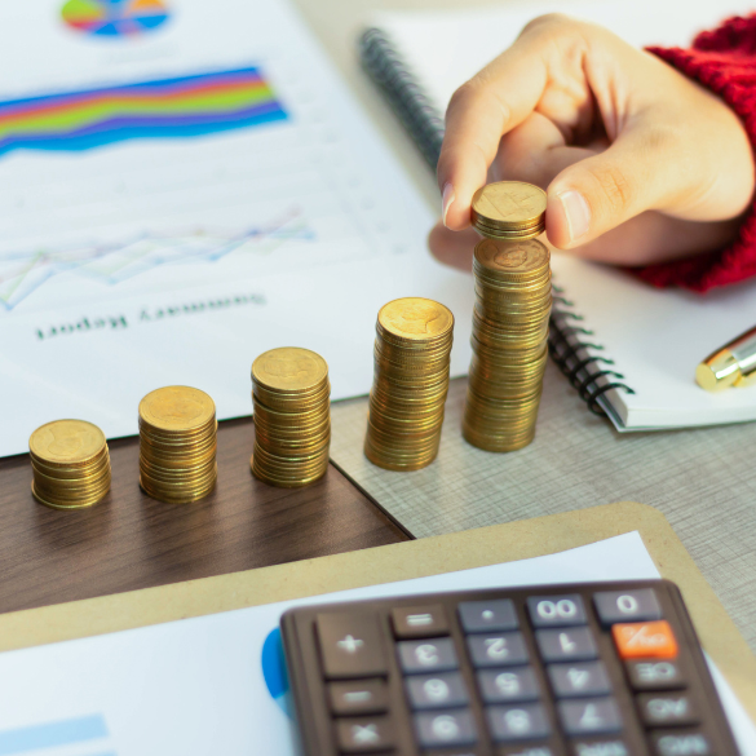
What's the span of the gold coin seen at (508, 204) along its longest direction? approx. 2.0 cm
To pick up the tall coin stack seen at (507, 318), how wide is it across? approx. 2.1 cm
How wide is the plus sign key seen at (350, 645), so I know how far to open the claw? approx. 1.7 cm
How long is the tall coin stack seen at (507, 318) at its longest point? approx. 7.4 cm
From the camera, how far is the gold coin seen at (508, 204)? approx. 37.6 cm
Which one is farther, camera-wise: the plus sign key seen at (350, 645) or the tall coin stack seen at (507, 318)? the tall coin stack
